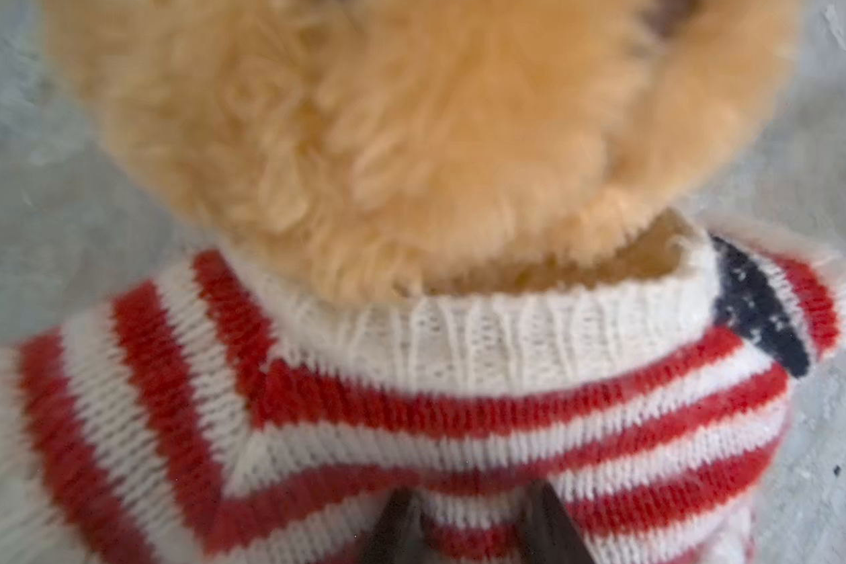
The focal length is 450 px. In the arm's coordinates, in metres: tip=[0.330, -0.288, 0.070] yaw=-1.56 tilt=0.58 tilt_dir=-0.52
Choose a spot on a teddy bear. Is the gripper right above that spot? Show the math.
Teddy bear: pixel (419, 46)
Where the gripper would land: (466, 508)
Offset right in the image ≈ -0.017 m
Offset up in the image ≈ 0.076 m
Image right, in the arm's axes = (cos(yaw), sin(yaw)) = (cos(-1.56), sin(-1.56)) = (0.011, -1.000)
Image up, in the arm's axes = (-sin(yaw), cos(yaw)) = (1.000, 0.011)
Move = offset right × image right + offset up × image up = -0.017 × (0.011, -1.000) + 0.076 × (1.000, 0.011) = (0.076, 0.018) m
Target = tip + move = (0.330, -0.288) + (0.076, 0.018) = (0.406, -0.270) m
Length of the move = √(0.076² + 0.018²) = 0.078 m
Lined up (within 0.02 m)? 0.078 ≥ 0.02, so no
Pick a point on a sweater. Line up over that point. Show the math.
Sweater: pixel (195, 437)
Where the gripper would land: (466, 508)
Offset right in the image ≈ -0.050 m
Offset up in the image ≈ 0.019 m
Image right, in the arm's axes = (cos(yaw), sin(yaw)) = (cos(-1.56), sin(-1.56)) = (0.011, -1.000)
Image up, in the arm's axes = (-sin(yaw), cos(yaw)) = (1.000, 0.011)
Move = offset right × image right + offset up × image up = -0.050 × (0.011, -1.000) + 0.019 × (1.000, 0.011) = (0.018, 0.050) m
Target = tip + move = (0.330, -0.288) + (0.018, 0.050) = (0.348, -0.238) m
Length of the move = √(0.018² + 0.050²) = 0.053 m
Already lined up (within 0.02 m)? 0.053 ≥ 0.02, so no
